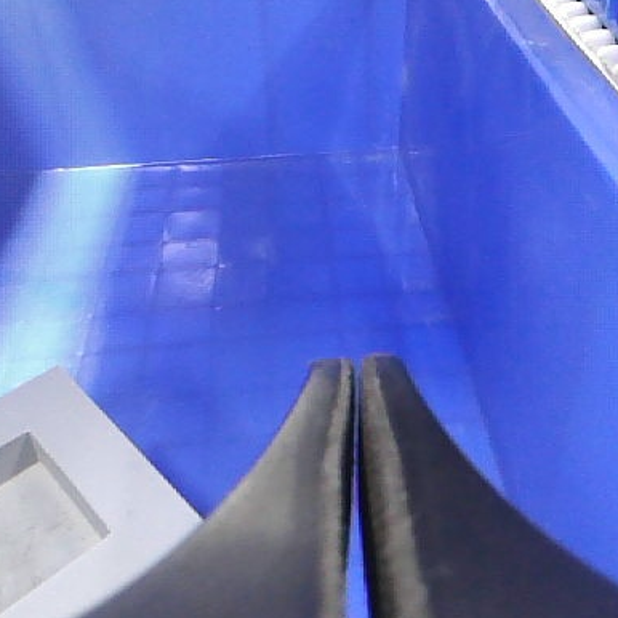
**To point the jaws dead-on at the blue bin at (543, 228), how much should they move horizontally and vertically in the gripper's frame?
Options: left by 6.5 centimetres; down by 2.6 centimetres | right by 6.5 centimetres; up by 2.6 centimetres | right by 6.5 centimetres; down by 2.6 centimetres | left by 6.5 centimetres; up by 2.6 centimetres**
right by 6.5 centimetres; down by 2.6 centimetres

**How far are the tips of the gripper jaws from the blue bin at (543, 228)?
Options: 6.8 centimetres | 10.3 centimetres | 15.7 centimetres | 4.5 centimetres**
15.7 centimetres

